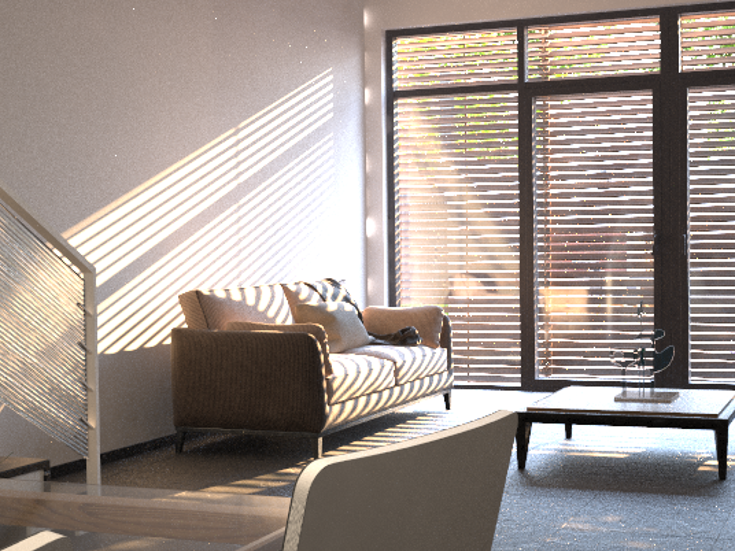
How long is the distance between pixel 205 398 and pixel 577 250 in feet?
12.6

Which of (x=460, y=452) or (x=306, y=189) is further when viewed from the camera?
(x=306, y=189)

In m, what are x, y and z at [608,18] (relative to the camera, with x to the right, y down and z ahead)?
(1.83, -1.95, 9.20)

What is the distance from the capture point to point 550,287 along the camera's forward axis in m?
9.49

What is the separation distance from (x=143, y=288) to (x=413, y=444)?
5807mm

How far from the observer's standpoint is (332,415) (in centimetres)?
652

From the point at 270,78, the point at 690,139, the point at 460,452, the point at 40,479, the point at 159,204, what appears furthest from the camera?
the point at 690,139

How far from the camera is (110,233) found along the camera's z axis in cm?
655

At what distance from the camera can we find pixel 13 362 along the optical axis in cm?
434

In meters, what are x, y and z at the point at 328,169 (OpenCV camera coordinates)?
(-0.29, -0.80, 9.18)

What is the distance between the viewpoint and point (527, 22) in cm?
944

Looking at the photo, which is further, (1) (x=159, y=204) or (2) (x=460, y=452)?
(1) (x=159, y=204)

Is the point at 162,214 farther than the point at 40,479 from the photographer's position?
Yes

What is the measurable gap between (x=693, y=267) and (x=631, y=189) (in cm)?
76

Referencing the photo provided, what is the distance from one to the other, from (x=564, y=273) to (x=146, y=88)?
12.9 feet

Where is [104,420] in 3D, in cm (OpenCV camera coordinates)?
(-140, 77, 649)

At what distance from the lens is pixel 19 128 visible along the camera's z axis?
5.86 meters

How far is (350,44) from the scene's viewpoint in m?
9.59

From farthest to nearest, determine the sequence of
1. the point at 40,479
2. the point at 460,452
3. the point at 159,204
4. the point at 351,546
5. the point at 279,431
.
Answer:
the point at 159,204 → the point at 279,431 → the point at 40,479 → the point at 460,452 → the point at 351,546

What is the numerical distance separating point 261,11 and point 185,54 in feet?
3.54

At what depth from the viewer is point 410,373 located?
7650 mm

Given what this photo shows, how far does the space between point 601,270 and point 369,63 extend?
2.50 meters

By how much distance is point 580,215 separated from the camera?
9.39m
